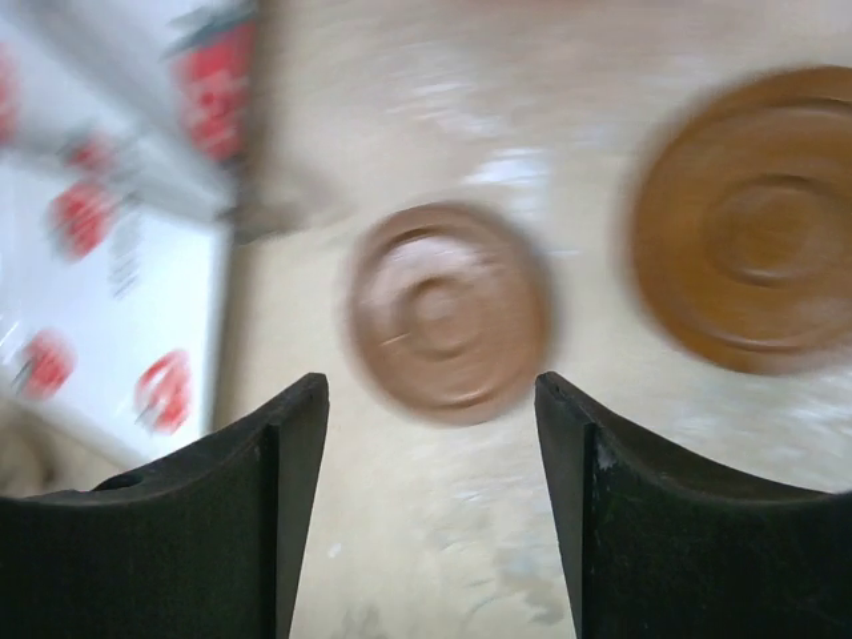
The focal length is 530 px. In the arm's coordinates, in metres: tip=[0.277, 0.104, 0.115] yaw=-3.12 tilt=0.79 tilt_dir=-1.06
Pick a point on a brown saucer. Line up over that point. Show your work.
Brown saucer: pixel (447, 298)
Going straight down, the gripper lands at: (529, 316)
Offset right in the image ~ -0.040 m
Offset up in the image ~ 0.006 m
Image right, in the arm's axes = (cos(yaw), sin(yaw)) = (cos(-3.12), sin(-3.12)) = (-1.000, -0.022)
Image up, in the arm's axes = (-sin(yaw), cos(yaw)) = (0.022, -1.000)
Move = offset right * image right + offset up * image up = -0.040 * (-1.000, -0.022) + 0.006 * (0.022, -1.000) = (0.040, -0.005) m
Goal = tip + move = (0.277, 0.104) + (0.040, -0.005) = (0.317, 0.099) m
Distance to move = sqrt(0.040**2 + (-0.005)**2) = 0.040 m
Lined up before the move (within 0.02 m)? 0.040 >= 0.02, so no
